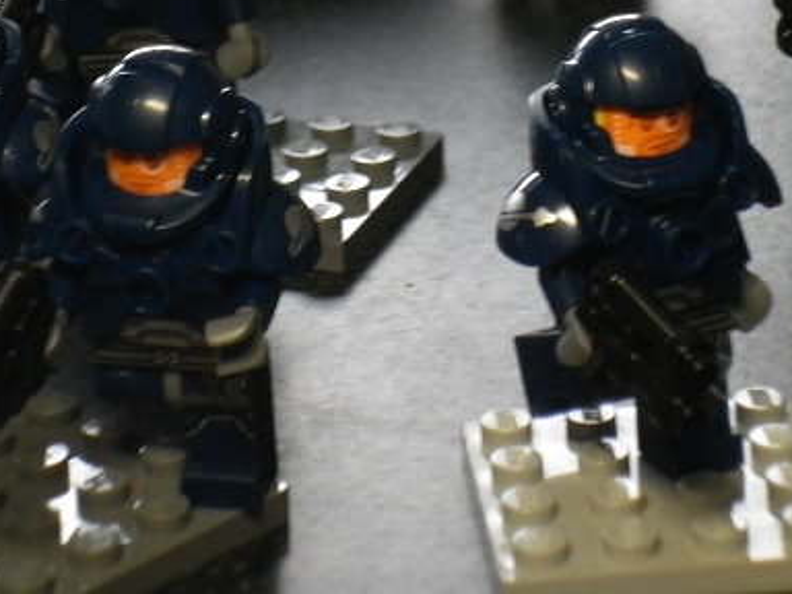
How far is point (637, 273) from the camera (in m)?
0.364
